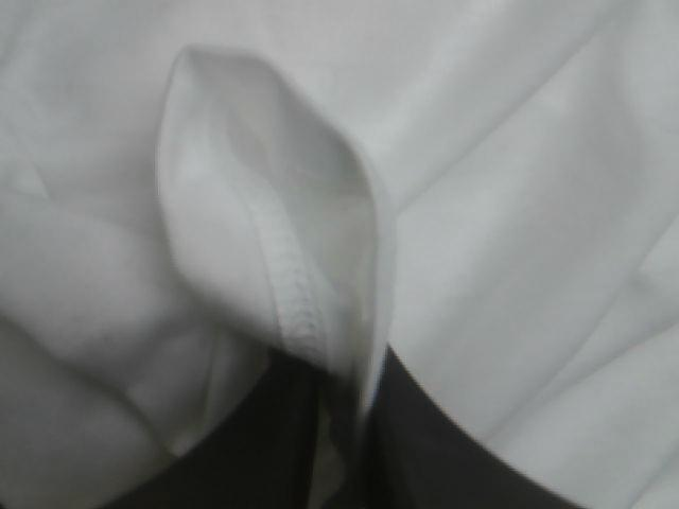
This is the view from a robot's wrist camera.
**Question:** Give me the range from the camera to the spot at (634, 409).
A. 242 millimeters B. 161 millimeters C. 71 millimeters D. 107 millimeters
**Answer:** B

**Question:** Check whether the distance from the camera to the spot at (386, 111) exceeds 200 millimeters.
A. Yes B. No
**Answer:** B

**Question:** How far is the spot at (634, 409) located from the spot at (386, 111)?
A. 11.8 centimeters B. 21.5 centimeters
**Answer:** A

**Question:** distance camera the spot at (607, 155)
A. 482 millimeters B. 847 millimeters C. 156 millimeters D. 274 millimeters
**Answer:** C

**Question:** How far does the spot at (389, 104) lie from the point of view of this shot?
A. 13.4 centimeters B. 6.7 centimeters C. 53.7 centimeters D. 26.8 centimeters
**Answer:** A

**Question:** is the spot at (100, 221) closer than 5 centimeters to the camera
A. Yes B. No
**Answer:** B

